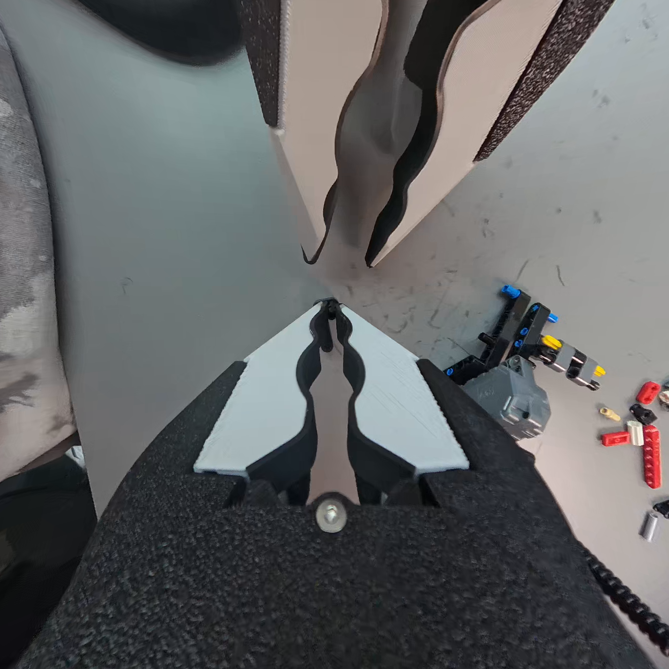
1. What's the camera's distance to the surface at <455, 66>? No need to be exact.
around 79 millimetres
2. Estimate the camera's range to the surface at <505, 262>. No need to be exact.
around 166 millimetres
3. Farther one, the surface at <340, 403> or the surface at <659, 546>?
the surface at <659, 546>
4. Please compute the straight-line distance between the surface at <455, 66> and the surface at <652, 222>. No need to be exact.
around 170 millimetres
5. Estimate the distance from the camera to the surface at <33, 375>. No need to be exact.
around 162 millimetres
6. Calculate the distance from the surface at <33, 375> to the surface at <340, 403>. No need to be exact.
around 182 millimetres
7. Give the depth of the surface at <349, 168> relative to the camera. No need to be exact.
around 150 millimetres
